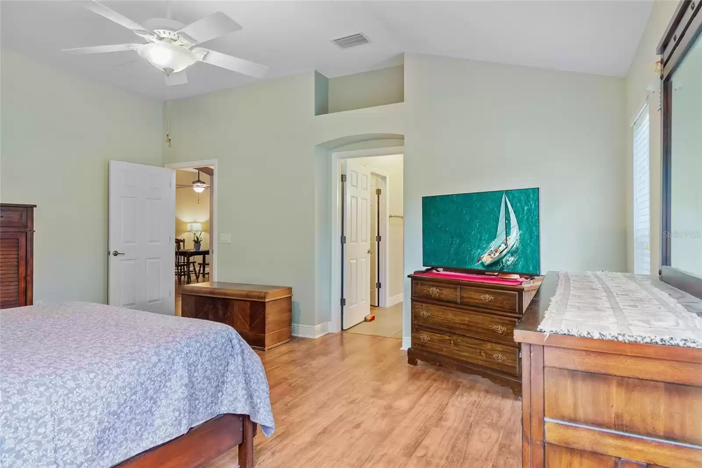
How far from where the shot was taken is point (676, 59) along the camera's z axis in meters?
1.42

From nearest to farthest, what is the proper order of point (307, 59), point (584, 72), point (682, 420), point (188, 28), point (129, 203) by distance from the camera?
point (682, 420) → point (188, 28) → point (584, 72) → point (307, 59) → point (129, 203)

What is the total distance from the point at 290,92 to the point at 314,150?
0.74 m

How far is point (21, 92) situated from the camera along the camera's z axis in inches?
156

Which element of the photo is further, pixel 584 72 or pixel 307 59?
pixel 307 59

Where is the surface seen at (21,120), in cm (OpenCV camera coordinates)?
(-321, -111, 396)

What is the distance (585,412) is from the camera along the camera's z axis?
34.7 inches

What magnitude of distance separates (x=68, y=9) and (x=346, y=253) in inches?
130

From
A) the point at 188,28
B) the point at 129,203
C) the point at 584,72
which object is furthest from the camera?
the point at 129,203

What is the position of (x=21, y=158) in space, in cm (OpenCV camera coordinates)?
(-320, -73, 395)

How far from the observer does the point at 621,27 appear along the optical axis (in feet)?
7.40

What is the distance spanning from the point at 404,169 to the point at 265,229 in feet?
6.05

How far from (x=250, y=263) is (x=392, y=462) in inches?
129

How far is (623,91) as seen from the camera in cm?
300

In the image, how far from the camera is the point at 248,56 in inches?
156

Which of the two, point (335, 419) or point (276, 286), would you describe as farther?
point (276, 286)

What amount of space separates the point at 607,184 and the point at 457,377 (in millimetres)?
1875

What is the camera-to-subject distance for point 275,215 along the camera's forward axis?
4.71 meters

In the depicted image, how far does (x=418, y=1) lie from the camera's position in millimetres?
2684

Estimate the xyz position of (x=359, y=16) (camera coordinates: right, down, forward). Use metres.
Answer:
(0.07, -1.70, 3.18)

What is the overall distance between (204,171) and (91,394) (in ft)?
18.3

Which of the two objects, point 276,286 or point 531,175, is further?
point 276,286

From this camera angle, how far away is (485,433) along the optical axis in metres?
2.32
